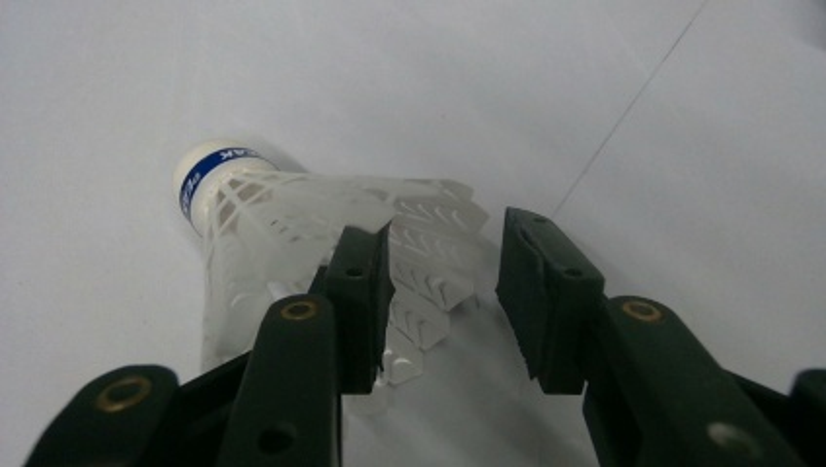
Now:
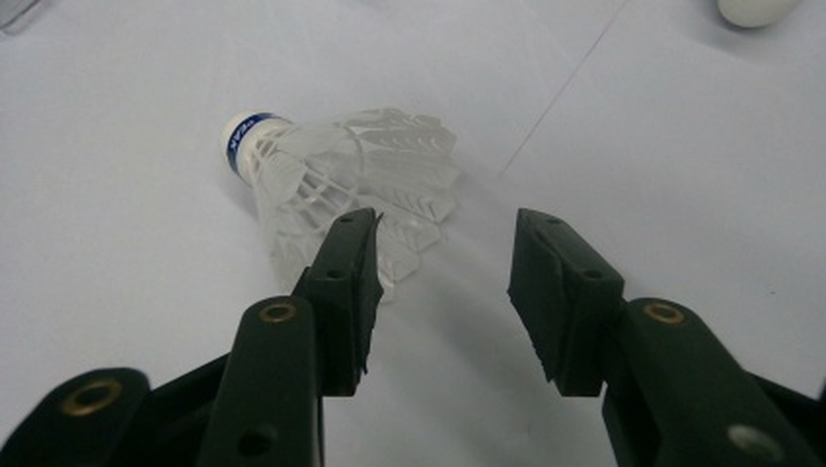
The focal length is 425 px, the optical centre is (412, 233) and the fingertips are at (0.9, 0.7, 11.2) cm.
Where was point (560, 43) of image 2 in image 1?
[628, 41]
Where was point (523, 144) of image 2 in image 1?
[577, 182]
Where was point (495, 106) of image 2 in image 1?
[543, 126]
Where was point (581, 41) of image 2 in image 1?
[656, 39]
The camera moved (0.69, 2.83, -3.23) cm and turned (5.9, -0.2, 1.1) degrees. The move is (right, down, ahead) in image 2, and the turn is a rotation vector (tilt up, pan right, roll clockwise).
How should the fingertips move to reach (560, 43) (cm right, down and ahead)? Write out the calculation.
Same point in image 1: (628, 41)
Lens distortion: small
Without the rotation = (628, 41) rotated by (-5.9, 0.2, -1.1) degrees = (618, 87)
Disparity in x = 618 − 560 = 58 px
Pixels from centre = 618 − 412 = 206 px
Depth = (focal length × move right − pixels from centre × move ahead) ÷ disparity = (425 × 0.69 − 206 × (-3.23)) ÷ 58 = (293.25 − (-665.38)) ÷ 58 = 958.63 ÷ 58 = 16.5 cm
Right of the camera = (x − centre x) × depth ÷ focal length = (560 − 412) × 16.5 ÷ 425 = 5.7 cm
Down from the camera = (y − centre y) × depth ÷ focal length = (43 − 233) × 16.5 ÷ 425 = -7.4 cm
From the fingertips = (right, down, depth) − fingertips = (5.7, -7.4, 16.5) − (0.9, 0.7, 11.2) = (4.8, -8.1, 5.3) cm
Between the fingers? no
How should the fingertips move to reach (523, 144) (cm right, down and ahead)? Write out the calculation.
Same point in image 1: (577, 182)
Lens distortion: small
Without the rotation = (577, 182) rotated by (-5.9, 0.2, -1.1) degrees = (577, 223)
Disparity in y = 223 − 144 = 79 px
Pixels from centre = 223 − 233 = -10 px
Depth = (focal length × move down − pixels from centre × move ahead) ÷ disparity = (425 × 2.83 − (-10) × (-3.23)) ÷ 79 = (1202.75 − 32.3) ÷ 79 = 1170.45 ÷ 79 = 14.8 cm
Right of the camera = (x − centre x) × depth ÷ focal length = (523 − 412) × 14.8 ÷ 425 = 3.9 cm
Down from the camera = (y − centre y) × depth ÷ focal length = (144 − 233) × 14.8 ÷ 425 = -3.1 cm
From the fingertips = (right, down, depth) − fingertips = (3.9, -3.1, 14.8) − (0.9, 0.7, 11.2) = (3.0, -3.8, 3.6) cm
Between the fingers? no
